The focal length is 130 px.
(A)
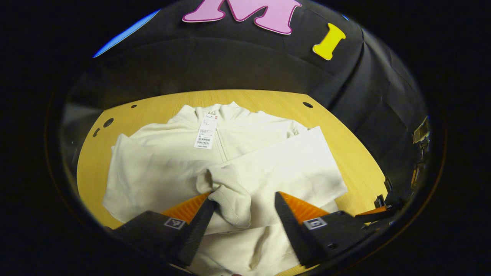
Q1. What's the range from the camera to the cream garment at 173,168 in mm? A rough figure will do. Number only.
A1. 184

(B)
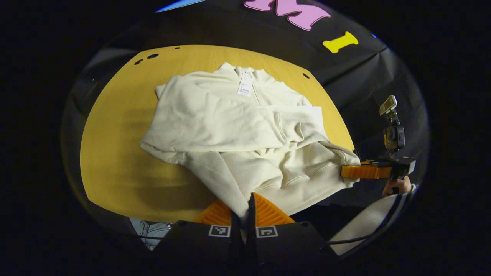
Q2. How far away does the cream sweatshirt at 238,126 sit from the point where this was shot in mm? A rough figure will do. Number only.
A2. 256

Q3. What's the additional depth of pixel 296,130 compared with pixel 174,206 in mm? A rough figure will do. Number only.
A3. 106

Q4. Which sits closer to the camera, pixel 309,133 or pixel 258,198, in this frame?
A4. pixel 258,198

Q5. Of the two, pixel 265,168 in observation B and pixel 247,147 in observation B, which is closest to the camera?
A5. pixel 265,168 in observation B

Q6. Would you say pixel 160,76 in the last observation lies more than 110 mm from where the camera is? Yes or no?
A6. Yes.

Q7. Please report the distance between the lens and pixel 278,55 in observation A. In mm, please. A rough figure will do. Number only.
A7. 321

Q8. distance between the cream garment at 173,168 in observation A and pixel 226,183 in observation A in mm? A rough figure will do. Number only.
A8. 107

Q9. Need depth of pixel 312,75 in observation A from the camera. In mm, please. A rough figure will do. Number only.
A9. 432

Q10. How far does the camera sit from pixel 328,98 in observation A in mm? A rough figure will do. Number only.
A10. 579

